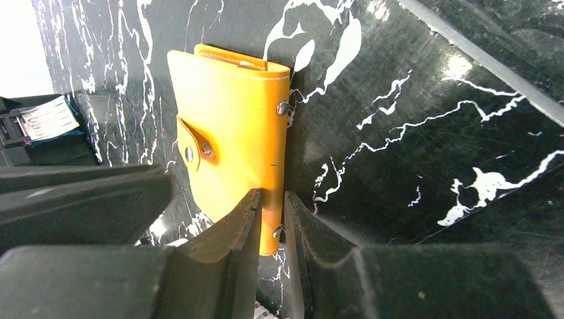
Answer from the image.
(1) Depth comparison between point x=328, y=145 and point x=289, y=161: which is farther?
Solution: Point x=289, y=161.
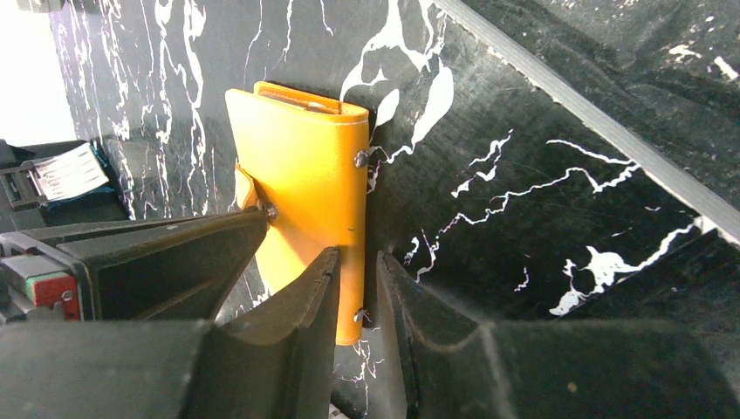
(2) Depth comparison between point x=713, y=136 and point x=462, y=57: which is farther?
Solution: Point x=462, y=57.
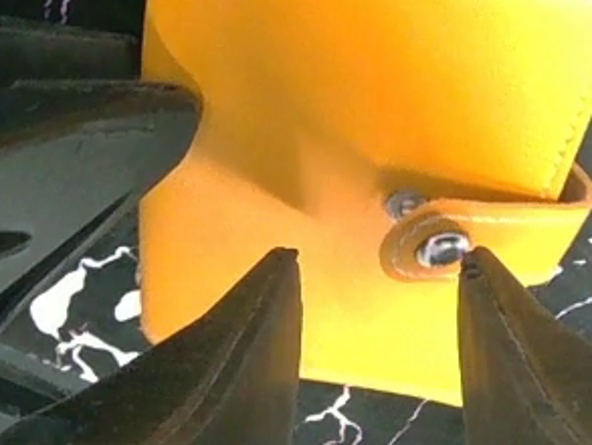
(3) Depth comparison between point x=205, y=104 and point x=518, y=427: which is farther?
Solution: Point x=205, y=104.
